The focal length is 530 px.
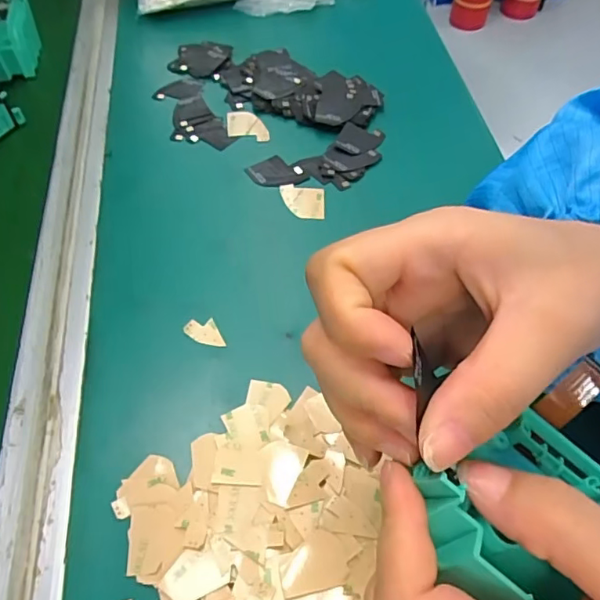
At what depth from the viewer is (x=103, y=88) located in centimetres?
44.8

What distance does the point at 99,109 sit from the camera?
429 millimetres

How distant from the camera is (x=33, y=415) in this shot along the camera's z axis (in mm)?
283

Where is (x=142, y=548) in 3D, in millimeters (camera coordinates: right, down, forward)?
(-73, 115, 244)

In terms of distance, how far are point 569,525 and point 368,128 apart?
343 millimetres

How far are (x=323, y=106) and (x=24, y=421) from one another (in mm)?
306

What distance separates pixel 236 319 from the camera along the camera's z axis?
32.1 cm

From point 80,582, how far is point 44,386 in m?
0.105

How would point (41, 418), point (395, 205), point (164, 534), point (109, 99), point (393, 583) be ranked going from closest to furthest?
point (393, 583) → point (164, 534) → point (41, 418) → point (395, 205) → point (109, 99)

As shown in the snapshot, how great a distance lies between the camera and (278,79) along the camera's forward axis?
440 mm

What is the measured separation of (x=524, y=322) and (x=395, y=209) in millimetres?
240

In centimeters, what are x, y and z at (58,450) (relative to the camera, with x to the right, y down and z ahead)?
(-12.5, 7.7, 27.2)

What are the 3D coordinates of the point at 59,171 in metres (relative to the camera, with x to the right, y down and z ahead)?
(-0.179, -0.096, 0.393)

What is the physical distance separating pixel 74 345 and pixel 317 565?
0.598ft

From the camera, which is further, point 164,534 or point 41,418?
point 41,418

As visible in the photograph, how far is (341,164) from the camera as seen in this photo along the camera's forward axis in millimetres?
393

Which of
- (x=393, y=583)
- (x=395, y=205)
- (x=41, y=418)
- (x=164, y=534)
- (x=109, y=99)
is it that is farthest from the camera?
(x=109, y=99)

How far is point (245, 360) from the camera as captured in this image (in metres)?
0.302

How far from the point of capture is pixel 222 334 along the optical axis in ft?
1.021

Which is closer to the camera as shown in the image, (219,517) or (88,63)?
(219,517)

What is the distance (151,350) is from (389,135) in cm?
24.9

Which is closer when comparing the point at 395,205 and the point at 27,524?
the point at 27,524

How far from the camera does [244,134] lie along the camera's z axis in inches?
16.27
